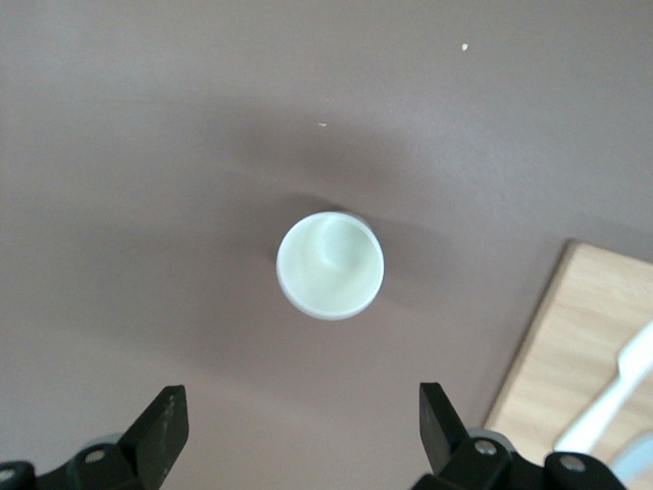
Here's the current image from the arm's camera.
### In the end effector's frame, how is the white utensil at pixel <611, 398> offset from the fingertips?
right: 25.3cm; down: 8.9cm; forward: 15.8cm

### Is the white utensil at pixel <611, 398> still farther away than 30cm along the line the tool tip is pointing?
no

